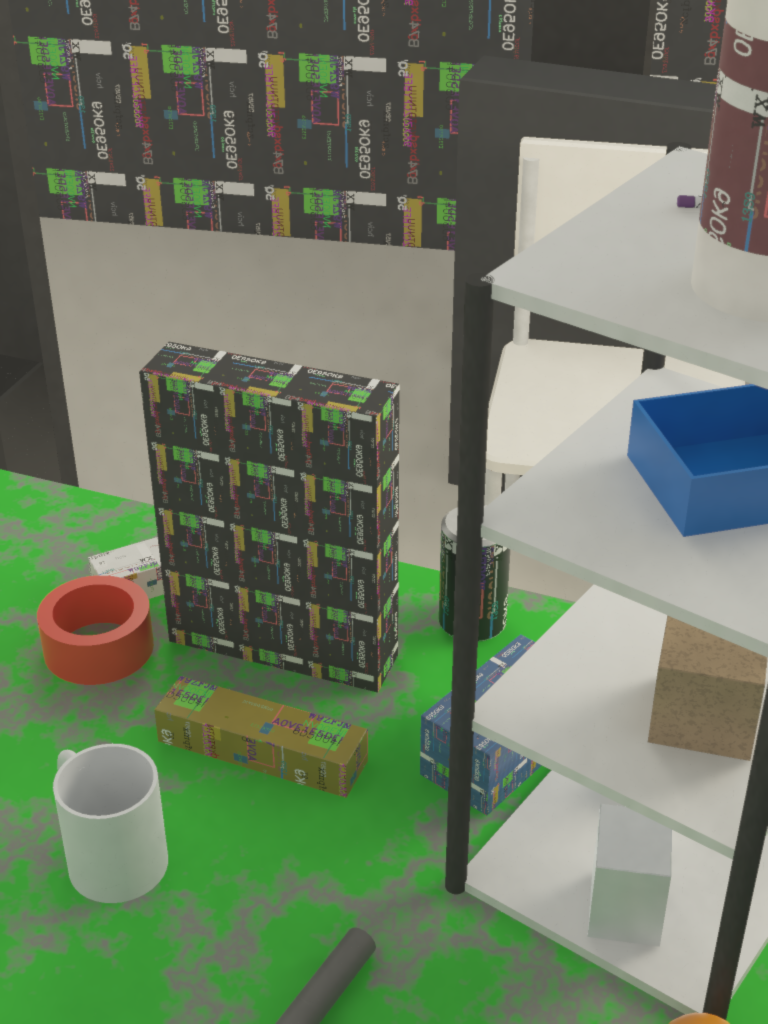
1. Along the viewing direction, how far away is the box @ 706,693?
About 102 cm.
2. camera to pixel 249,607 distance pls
About 137 cm.
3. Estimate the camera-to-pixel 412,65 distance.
About 386 cm.
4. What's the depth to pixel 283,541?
About 131 cm.
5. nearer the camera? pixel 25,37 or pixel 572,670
Pixel 572,670.
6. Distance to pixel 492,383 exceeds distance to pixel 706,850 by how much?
About 181 cm.
